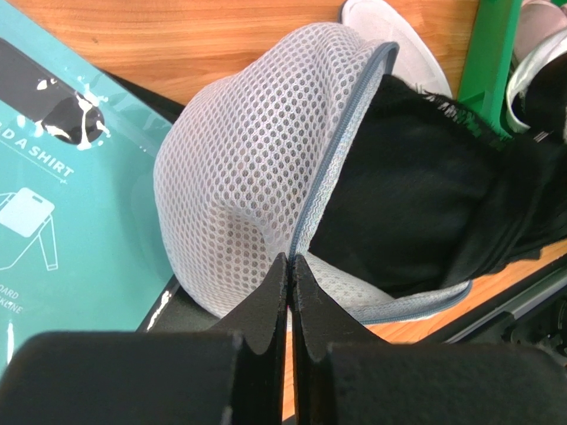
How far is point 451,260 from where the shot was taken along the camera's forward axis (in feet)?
0.567

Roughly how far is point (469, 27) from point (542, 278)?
0.299m

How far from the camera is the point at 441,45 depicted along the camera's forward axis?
39.8 cm

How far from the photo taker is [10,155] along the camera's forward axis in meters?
0.219

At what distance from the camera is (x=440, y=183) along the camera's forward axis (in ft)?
0.543

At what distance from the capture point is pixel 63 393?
0.030m

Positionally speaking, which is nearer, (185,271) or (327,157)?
(327,157)

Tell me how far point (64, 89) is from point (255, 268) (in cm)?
17.1

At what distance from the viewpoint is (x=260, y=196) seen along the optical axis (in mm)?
155

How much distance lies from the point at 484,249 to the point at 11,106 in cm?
26.3

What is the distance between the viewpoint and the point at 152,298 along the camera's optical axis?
9.42 inches

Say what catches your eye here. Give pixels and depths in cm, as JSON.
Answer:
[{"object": "unzipped laundry bag", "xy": [250, 169], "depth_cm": 15.6}]

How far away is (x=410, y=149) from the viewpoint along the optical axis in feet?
0.543

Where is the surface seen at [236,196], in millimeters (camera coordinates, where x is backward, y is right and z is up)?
(-159, -19, 6)

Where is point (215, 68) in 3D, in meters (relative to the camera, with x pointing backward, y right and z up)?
(-0.284, -0.050, 0.107)

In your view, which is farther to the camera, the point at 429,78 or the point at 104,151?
the point at 429,78

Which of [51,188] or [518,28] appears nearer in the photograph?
[51,188]

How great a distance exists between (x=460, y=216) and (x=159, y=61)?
8.63 inches
